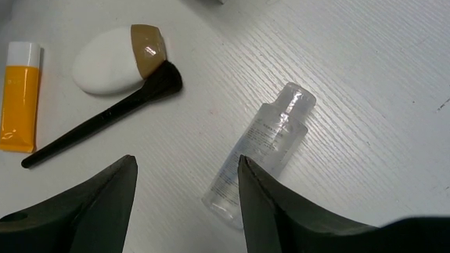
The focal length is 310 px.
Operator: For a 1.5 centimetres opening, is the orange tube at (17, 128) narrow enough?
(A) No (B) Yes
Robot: A
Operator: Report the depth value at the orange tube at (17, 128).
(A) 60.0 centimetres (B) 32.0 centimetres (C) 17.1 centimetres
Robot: B
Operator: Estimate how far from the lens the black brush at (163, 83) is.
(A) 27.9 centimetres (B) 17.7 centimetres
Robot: A
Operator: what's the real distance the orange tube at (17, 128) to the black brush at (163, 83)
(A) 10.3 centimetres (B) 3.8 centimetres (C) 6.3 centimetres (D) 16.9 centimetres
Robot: D
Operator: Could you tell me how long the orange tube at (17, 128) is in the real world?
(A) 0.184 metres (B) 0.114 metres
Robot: B
